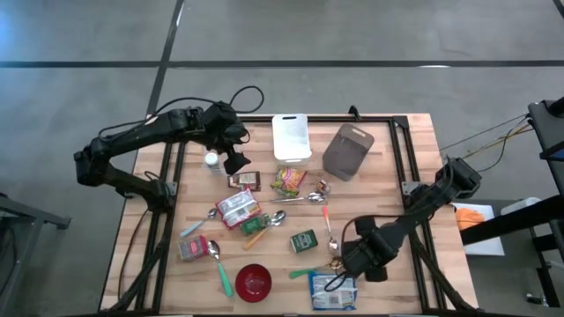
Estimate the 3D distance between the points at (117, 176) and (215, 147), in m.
0.274
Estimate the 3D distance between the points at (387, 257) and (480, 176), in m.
0.286
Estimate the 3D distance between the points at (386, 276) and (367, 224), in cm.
14.9
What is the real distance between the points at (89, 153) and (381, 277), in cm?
83.9
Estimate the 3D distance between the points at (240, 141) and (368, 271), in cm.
54.6
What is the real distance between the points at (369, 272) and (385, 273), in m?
0.045
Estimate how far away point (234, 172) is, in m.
0.782
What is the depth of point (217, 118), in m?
0.688
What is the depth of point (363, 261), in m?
0.703
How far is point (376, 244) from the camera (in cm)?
66.4
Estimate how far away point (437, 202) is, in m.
0.626
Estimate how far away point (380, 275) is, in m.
0.795
